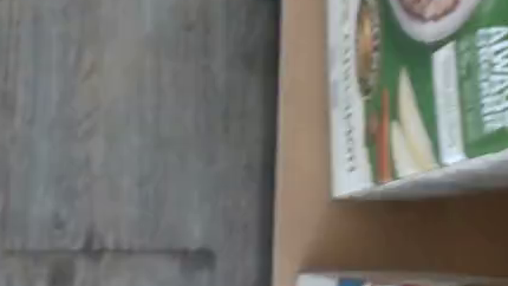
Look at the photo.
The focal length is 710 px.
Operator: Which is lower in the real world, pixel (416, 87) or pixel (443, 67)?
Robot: pixel (416, 87)
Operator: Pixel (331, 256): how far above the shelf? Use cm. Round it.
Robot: roughly 0 cm
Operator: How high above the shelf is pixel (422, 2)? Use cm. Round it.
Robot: roughly 15 cm
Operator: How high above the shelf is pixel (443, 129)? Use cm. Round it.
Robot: roughly 16 cm
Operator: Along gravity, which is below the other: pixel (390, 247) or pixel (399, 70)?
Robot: pixel (390, 247)
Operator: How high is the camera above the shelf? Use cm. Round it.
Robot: roughly 38 cm
